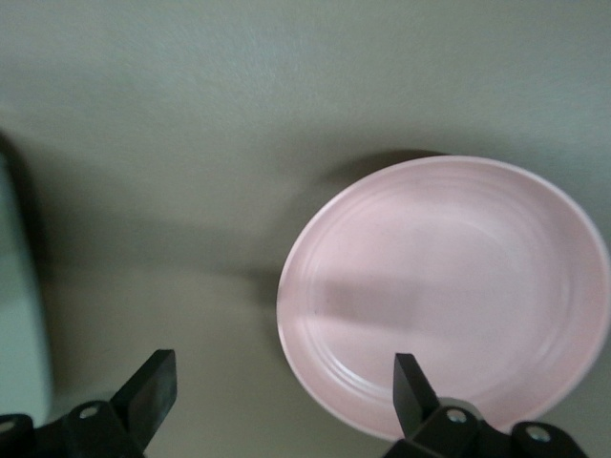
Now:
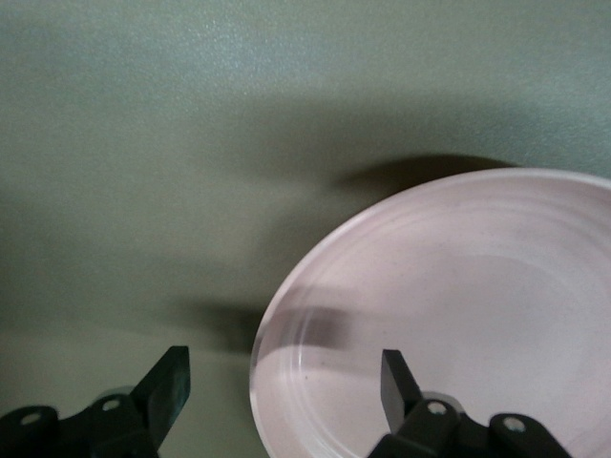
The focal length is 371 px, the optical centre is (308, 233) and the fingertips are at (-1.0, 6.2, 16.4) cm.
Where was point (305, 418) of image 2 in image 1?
[318, 350]
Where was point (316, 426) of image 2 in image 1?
[327, 356]
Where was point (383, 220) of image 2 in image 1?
[365, 194]
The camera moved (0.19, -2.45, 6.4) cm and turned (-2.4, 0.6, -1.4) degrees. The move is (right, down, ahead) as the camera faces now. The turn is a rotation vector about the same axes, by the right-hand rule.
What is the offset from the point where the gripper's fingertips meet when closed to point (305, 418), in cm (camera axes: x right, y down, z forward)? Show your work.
Same point in image 1: (318, 350)
Lens distortion: small
Corrected for the turn = (318, 350) rotated by (2.4, -0.6, 1.4) degrees = (311, 333)
Shift in y = 333 - 418 = -85 px
Pixels from centre = 333 - 233 = 100 px
Depth = (focal length * move down - pixels from centre * move ahead) / shift = (371 * (-2.45) - 100 * 6.4) / (-85) = (-908.95 - 640) / (-85) = -1548.95 / (-85) = 18.2 cm
Right of the camera = (x - centre x) * depth / focal length = (305 - 308) * 18.2 / 371 = -0.1 cm
Down from the camera = (y - centre y) * depth / focal length = (418 - 233) * 18.2 / 371 = 9.1 cm
From the fingertips = (right, down, depth) - fingertips = (-0.1, 9.1, 18.2) - (-1.0, 6.2, 16.4) = (0.9, 2.9, 1.8) cm
Between the fingers? no
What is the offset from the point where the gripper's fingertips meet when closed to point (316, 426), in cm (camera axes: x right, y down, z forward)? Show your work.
Same point in image 1: (327, 356)
Lens distortion: small
Corrected for the turn = (327, 356) rotated by (2.4, -0.6, 1.4) degrees = (320, 339)
Shift in y = 339 - 426 = -87 px
Pixels from centre = 339 - 233 = 106 px
Depth = (focal length * move down - pixels from centre * move ahead) / shift = (371 * (-2.45) - 106 * 6.4) / (-87) = (-908.95 - 678.4) / (-87) = -1587.35 / (-87) = 18.2 cm
Right of the camera = (x - centre x) * depth / focal length = (316 - 308) * 18.2 / 371 = 0.4 cm
Down from the camera = (y - centre y) * depth / focal length = (426 - 233) * 18.2 / 371 = 9.5 cm
From the fingertips = (right, down, depth) - fingertips = (0.4, 9.5, 18.2) - (-1.0, 6.2, 16.4) = (1.4, 3.3, 1.8) cm
Between the fingers? no
